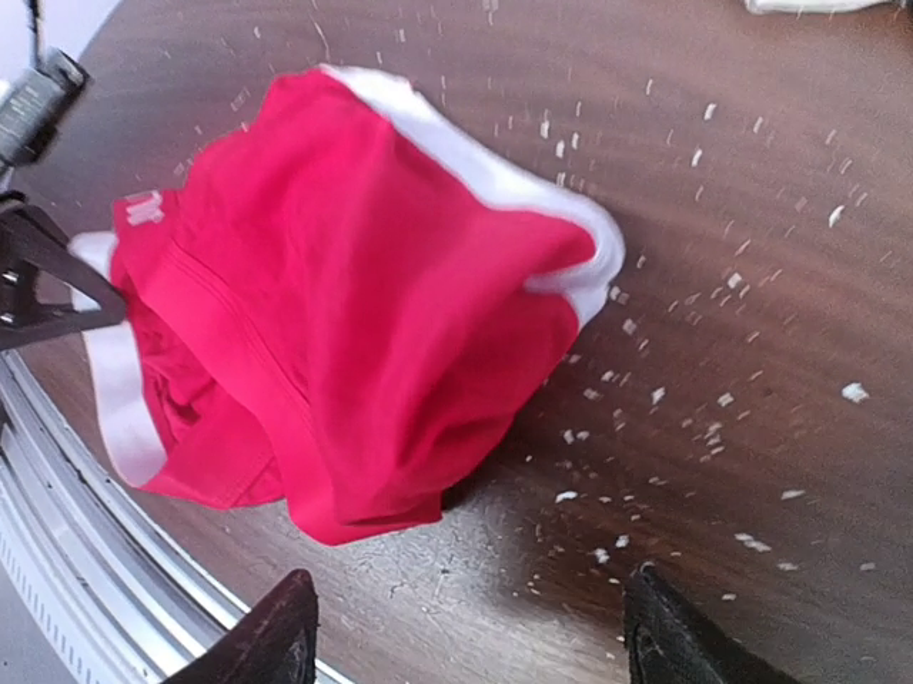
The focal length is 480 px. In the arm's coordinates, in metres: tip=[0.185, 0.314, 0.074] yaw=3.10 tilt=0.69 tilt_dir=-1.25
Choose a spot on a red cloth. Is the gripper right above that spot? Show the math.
Red cloth: at (283, 362)
Going straight down, the gripper lands at: (524, 540)
Gap right in the image ≈ -0.077 m
Gap up in the image ≈ 0.061 m
Image right, in the arm's axes = (cos(yaw), sin(yaw)) = (cos(3.10), sin(3.10)) = (-0.999, 0.042)
Image up, in the arm's axes = (-sin(yaw), cos(yaw)) = (-0.042, -0.999)
Move = gap right · image right + gap up · image up = -0.077 · (-0.999, 0.042) + 0.061 · (-0.042, -0.999) = (0.074, -0.064) m
New position = tip + move = (0.185, 0.314) + (0.074, -0.064) = (0.259, 0.250) m
Distance to move = √(0.074² + (-0.064)²) = 0.098 m
Lined up (within 0.02 m)? 0.098 ≥ 0.02, so no
